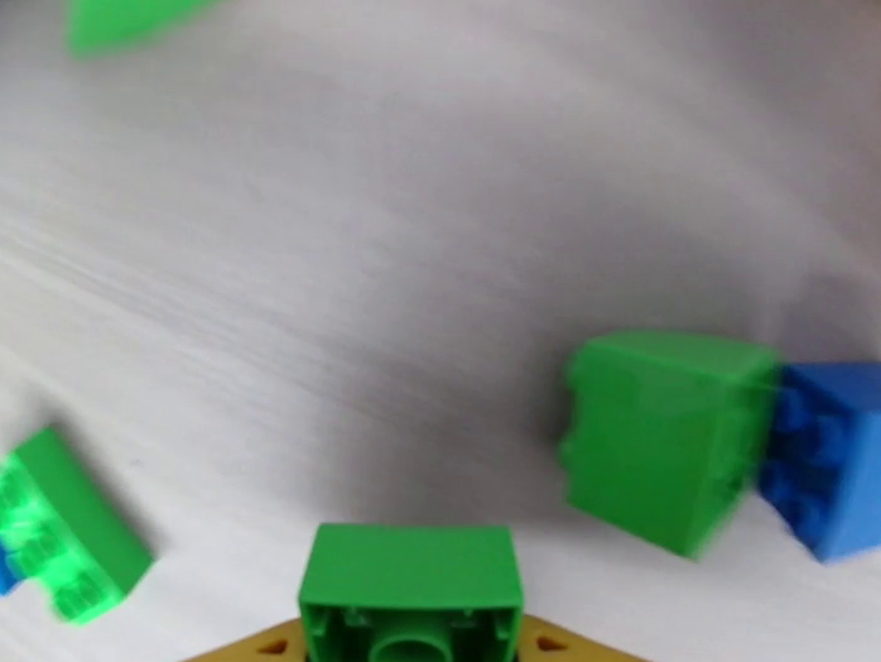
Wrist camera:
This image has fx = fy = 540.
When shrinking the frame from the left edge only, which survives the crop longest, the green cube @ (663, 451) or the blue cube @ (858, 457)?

the blue cube

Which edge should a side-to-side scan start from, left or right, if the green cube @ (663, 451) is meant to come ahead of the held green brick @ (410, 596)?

right

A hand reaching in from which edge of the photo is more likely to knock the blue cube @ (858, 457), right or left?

right

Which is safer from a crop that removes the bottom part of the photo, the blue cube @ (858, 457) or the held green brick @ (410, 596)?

the blue cube

